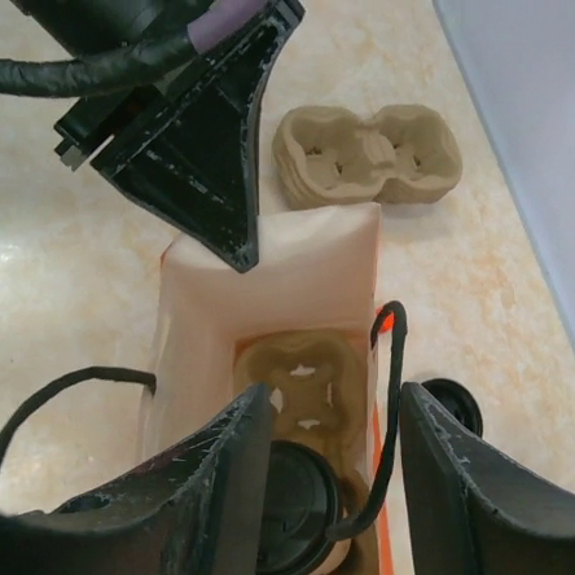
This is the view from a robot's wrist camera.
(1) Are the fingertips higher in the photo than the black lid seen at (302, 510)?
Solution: yes
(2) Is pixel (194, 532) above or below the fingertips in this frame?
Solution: below
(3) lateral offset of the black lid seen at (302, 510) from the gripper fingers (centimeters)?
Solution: left by 2.7 centimeters
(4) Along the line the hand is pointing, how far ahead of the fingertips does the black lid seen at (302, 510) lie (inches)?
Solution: 2.2 inches
